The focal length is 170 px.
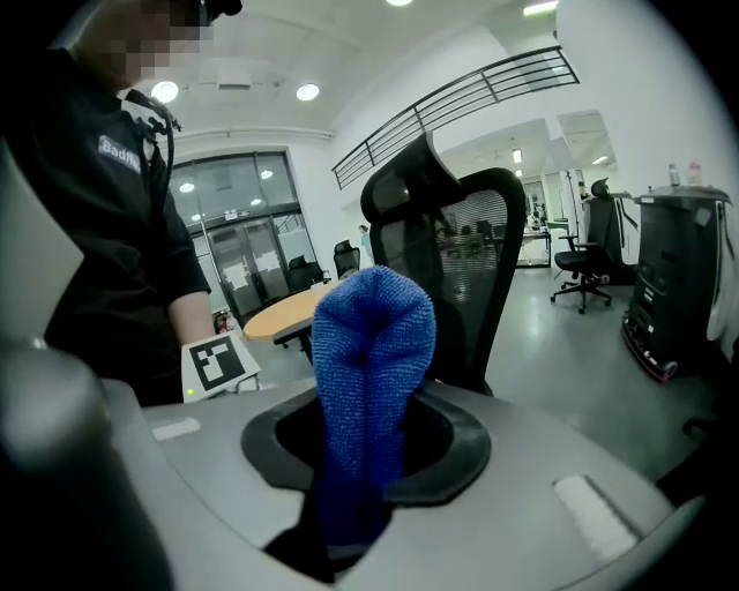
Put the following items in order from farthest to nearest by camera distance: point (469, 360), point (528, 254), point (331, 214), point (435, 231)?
1. point (331, 214)
2. point (528, 254)
3. point (435, 231)
4. point (469, 360)

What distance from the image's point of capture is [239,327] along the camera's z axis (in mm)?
3318

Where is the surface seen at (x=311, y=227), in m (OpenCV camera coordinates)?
(-1.637, -1.665, 4.574)

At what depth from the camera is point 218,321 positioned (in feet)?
10.72

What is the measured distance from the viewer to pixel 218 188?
3.17 meters

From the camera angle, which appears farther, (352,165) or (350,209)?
(350,209)

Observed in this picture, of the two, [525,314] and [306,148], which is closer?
[525,314]

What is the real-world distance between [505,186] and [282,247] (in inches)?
194.81

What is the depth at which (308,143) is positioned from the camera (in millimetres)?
4270

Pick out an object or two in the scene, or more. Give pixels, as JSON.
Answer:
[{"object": "mesh backrest", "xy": [462, 266]}, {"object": "cloth", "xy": [370, 346]}]

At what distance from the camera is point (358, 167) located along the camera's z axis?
4227 millimetres

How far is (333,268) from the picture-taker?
5036mm

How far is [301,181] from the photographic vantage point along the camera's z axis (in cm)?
428.8

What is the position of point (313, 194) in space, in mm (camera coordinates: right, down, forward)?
(-1628, -2690, 4545)

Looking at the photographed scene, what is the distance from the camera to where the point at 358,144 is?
387.3cm

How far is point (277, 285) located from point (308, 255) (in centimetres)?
124.8

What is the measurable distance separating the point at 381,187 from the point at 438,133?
12.027 feet

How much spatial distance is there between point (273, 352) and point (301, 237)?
3.49 m
